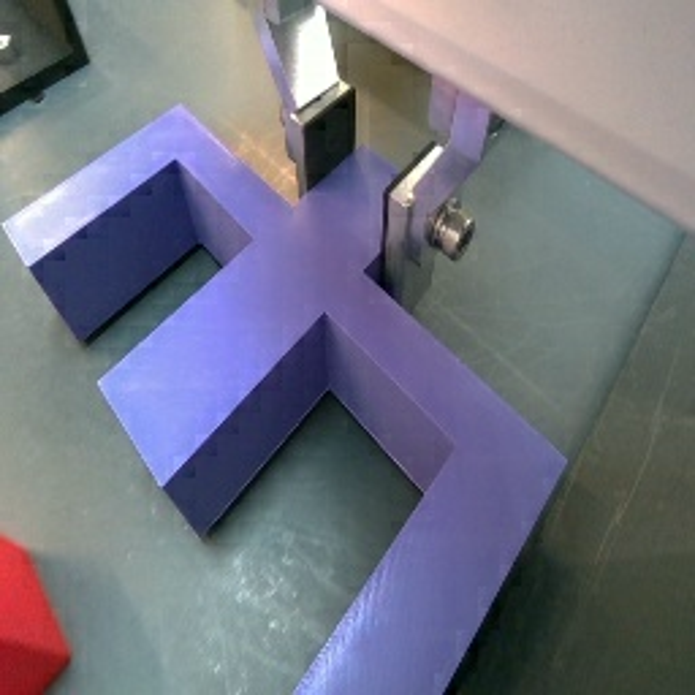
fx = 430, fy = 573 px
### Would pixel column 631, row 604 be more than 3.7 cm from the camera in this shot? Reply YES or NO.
YES

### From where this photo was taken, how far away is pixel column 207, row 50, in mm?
Pixel column 207, row 50 sits about 235 mm away.

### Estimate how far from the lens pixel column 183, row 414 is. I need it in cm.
11.0 cm or so.

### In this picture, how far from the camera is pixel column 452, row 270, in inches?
It's roughly 6.5 in from the lens.

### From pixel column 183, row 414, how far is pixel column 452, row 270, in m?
Straight line: 0.106 m.

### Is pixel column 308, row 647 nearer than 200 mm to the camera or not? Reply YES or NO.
YES

